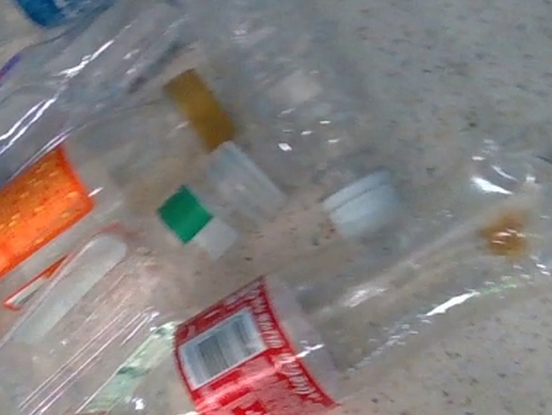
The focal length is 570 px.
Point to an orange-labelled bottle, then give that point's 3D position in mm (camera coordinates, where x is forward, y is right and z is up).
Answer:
(22, 212), at (264, -121, -2)

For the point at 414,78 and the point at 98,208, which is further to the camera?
the point at 414,78

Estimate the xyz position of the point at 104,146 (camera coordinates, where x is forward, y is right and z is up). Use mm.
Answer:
(274, -83, 29)

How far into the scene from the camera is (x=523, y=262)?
24.9 cm

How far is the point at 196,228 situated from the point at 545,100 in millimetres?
162

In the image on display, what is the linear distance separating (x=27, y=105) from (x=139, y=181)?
8.3 centimetres

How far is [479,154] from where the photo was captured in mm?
264

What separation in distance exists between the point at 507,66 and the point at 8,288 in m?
0.257

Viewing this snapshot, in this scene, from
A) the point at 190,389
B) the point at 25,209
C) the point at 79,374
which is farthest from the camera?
the point at 25,209

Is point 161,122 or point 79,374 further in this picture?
point 161,122

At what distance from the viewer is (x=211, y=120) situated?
0.905 feet

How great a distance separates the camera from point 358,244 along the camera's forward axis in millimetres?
272

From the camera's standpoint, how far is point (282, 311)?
0.210 metres

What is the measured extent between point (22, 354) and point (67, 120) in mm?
130

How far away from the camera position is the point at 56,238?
0.873 ft

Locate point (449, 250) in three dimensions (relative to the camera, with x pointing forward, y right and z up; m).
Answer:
(0.259, 0.076, -0.019)

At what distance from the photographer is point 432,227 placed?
0.264 m

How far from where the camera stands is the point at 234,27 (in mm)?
252
